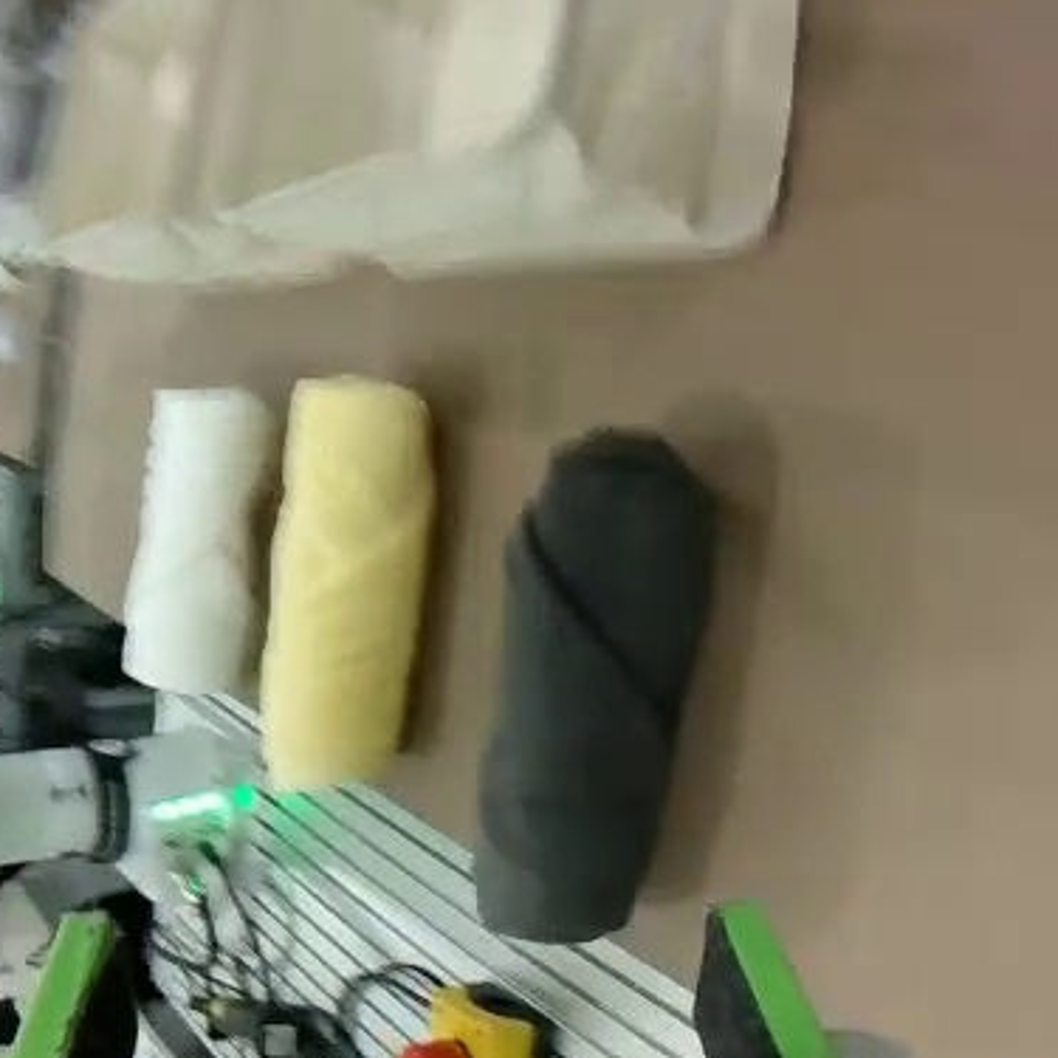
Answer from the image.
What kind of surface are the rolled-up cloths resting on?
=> They are resting on a plain brown tabletop.
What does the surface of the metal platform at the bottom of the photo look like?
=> It is silvery with dark parallel grooves running along it.
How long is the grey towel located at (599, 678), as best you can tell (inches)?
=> 8.3 inches
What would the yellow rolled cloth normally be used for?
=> A cloth like that is normally used for drying or wiping things.
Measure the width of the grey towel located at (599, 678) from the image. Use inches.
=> 3.0 inches
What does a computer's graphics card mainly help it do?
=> Render images and video
